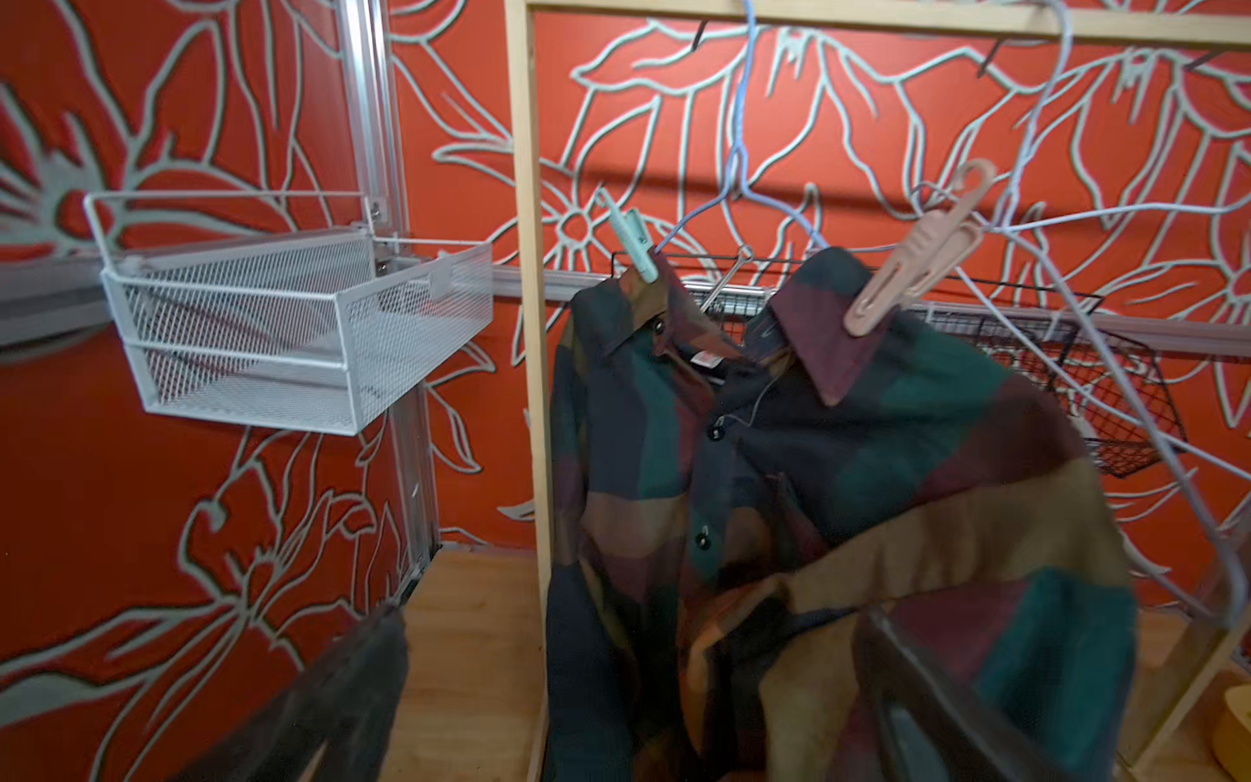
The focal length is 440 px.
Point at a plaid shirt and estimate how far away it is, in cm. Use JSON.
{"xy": [810, 474], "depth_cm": 25.0}
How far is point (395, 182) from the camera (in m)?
0.51
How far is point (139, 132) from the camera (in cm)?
28.2
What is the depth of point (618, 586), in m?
0.38
